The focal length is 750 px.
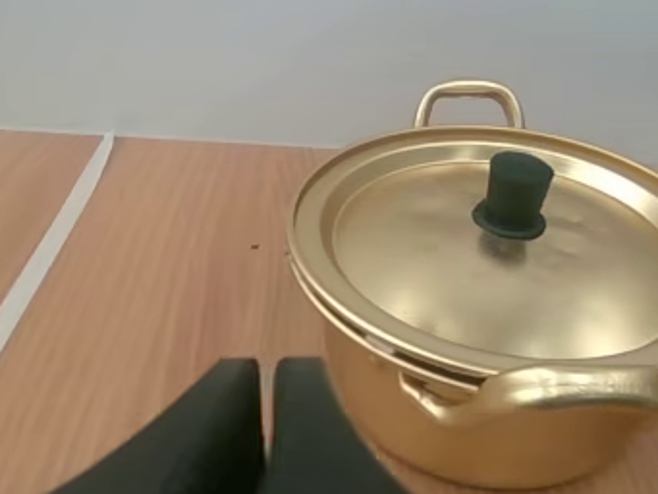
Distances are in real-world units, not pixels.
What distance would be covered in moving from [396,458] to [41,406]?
0.141m

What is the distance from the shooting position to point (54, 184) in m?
0.446

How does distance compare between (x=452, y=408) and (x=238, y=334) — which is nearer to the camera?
(x=452, y=408)

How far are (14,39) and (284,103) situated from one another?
0.553 feet

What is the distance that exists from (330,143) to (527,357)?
0.289 meters

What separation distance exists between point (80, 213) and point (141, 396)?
0.151 metres

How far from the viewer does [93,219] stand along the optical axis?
1.364 feet

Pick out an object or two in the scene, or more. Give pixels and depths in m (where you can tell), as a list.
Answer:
- lid (510, 249): 0.268 m
- pot (520, 431)

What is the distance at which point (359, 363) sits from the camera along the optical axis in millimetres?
254

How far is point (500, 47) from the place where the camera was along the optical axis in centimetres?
45.0

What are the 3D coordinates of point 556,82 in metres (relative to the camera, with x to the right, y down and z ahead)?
(0.142, -0.103, 0.461)

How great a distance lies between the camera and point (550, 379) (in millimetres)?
196

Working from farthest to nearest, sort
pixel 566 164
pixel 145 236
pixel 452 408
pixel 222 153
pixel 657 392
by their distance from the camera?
pixel 222 153
pixel 145 236
pixel 566 164
pixel 452 408
pixel 657 392

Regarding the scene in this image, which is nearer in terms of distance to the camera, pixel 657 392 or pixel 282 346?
pixel 657 392

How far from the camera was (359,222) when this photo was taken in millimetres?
294

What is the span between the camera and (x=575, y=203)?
0.304 metres

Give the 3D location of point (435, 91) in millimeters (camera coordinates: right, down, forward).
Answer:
(51, -75, 356)

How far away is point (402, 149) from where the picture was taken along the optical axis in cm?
33.7
